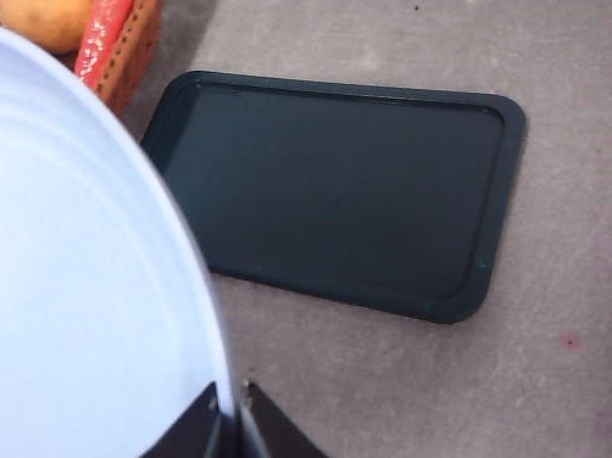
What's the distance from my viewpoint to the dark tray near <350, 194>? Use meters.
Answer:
Approximately 0.375 m.
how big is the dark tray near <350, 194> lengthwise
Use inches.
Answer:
Around 10.5 in long.
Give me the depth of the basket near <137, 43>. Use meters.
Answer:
Maybe 0.414 m.
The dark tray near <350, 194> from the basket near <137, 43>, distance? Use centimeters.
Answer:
I'd say 19.8 cm.
